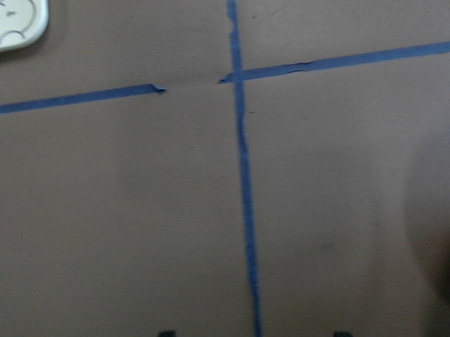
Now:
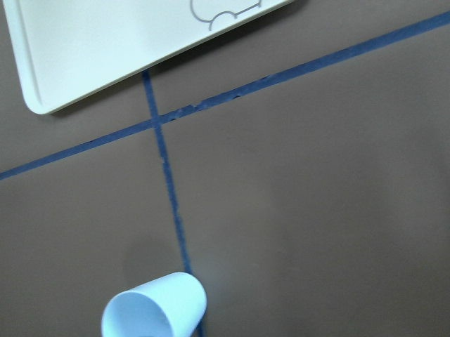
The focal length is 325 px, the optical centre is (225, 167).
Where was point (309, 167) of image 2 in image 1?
[11, 193]
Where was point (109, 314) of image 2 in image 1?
out of view
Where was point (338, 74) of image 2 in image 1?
[48, 116]
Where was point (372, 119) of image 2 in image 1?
[66, 159]
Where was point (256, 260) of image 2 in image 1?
out of view
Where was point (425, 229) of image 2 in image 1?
[88, 259]
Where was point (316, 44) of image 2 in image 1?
[37, 87]
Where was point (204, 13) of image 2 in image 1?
out of view
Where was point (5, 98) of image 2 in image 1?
out of view
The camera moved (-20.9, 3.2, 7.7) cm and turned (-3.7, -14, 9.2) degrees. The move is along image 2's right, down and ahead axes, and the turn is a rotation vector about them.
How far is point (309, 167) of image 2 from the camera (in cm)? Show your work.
Match in image 1: (11, 193)
Lens distortion: small
With the camera's turn undone = (11, 193) rotated by (3.7, 14, -9.2) degrees = (116, 194)
Shift in x = 116 − 309 = -193 px
Pixels from centre = 116 − 225 = -109 px
Depth = (focal length × move right − pixels from centre × move ahead) / shift = (325 × (-20.9) − (-109) × 7.7) / (-193) = (-6792.5 − (-839.3)) / (-193) = -5953.2 / (-193) = 30.8 cm
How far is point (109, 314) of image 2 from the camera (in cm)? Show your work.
Match in image 1: out of view, so can't triangulate
Estimated depth ≈ 29.8 cm
